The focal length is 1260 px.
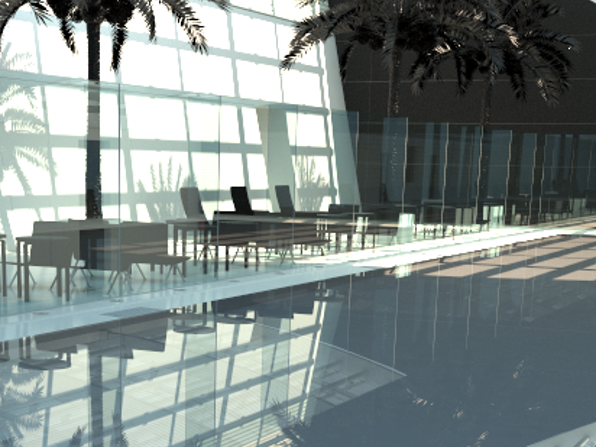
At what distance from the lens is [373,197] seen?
25.5 m

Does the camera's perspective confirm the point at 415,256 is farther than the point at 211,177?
Yes

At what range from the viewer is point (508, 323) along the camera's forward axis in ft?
50.1

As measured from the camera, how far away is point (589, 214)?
1501 inches

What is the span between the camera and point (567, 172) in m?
38.3

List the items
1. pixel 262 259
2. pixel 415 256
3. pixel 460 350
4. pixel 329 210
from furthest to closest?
pixel 415 256 → pixel 329 210 → pixel 262 259 → pixel 460 350

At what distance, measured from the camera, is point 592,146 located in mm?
38075

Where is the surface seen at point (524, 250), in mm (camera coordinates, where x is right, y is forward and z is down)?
(4982, 28847, 653)

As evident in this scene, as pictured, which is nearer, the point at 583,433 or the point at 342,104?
the point at 583,433

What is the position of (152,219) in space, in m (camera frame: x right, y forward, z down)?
(-1.96, 17.44, -0.05)

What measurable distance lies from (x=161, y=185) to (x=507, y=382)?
25.7ft

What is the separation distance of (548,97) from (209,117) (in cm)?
1924

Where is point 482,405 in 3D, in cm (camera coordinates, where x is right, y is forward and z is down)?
(143, 982, 139)

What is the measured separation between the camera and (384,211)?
85.5ft

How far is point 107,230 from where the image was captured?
16.4 m

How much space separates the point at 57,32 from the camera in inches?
1083

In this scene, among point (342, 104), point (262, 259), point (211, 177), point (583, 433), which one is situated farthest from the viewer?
point (342, 104)

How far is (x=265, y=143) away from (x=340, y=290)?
306 cm

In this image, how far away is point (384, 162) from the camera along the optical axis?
2586 centimetres

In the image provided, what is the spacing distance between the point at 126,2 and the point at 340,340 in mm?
12201

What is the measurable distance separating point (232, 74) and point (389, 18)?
22.9ft

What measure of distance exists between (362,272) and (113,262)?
655cm

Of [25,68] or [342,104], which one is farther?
[342,104]
